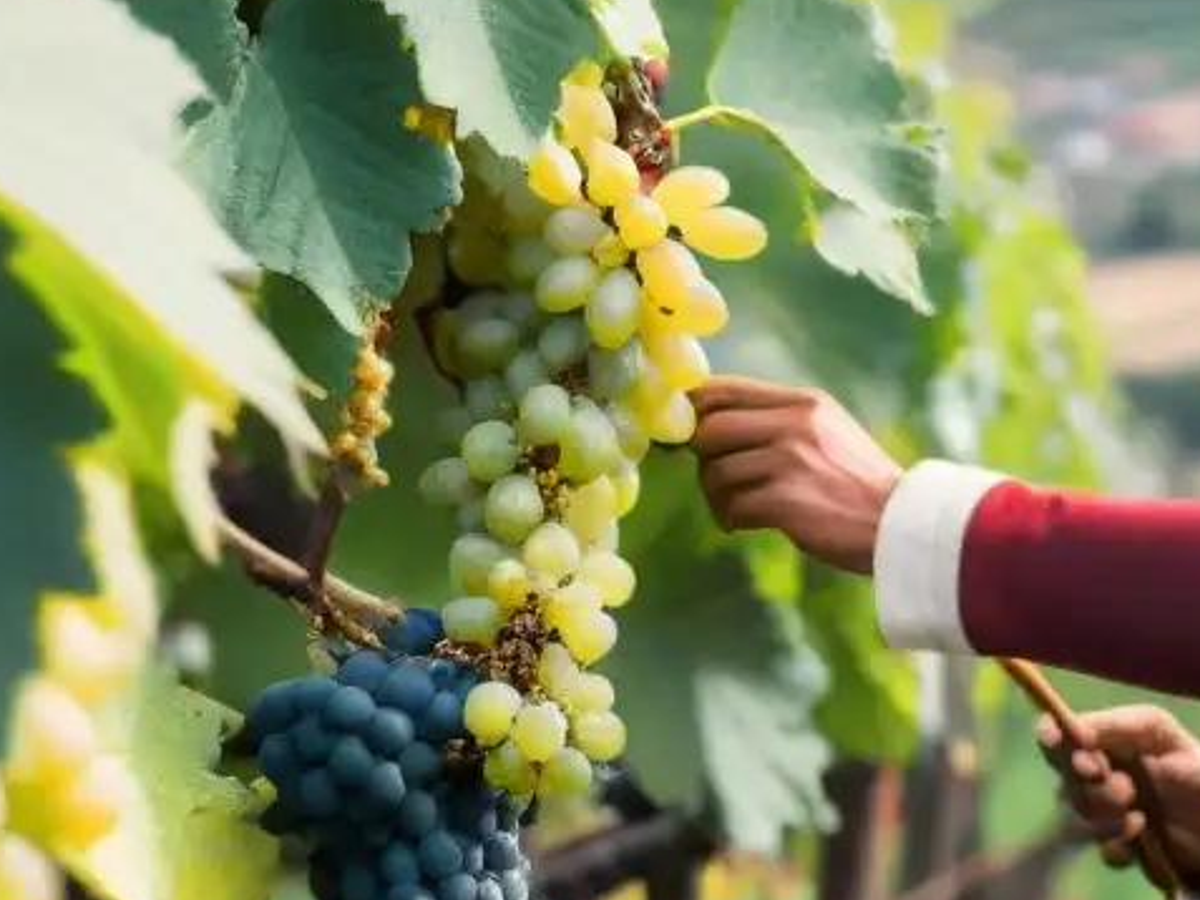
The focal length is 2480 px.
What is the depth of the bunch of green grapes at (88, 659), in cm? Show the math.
Edges: (104, 467), (58, 856)
Real size ≈ 9.9 cm
Size in pixels = √((104 − 58)² + (856 − 467)²) = 392 px
Depth = focal length × real size / size in pixels = 2480 × 9.9 / 392 = 62.6 cm
